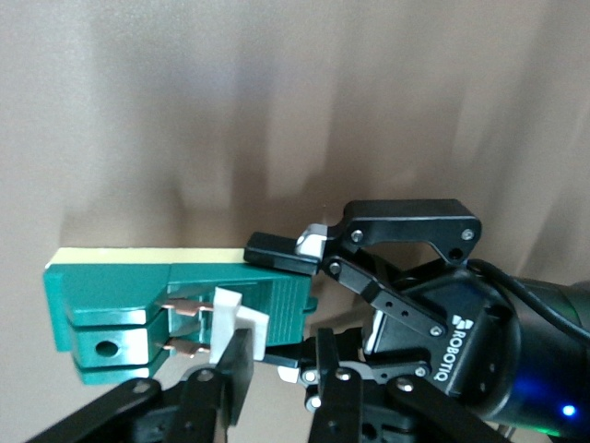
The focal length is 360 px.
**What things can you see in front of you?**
I can see a green device with copper-coloured contacts and a white part, a black Robotiq gripper, and the black fingers of another gripper, all against a plain greyish-beige surface.

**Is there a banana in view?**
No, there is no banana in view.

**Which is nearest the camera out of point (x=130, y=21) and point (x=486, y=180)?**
point (x=130, y=21)

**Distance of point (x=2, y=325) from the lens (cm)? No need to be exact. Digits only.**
17

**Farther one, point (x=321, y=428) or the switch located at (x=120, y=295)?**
switch located at (x=120, y=295)

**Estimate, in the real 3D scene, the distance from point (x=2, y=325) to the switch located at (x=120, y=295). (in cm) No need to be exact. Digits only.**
8

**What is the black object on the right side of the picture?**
It is a Robotiq robot gripper.

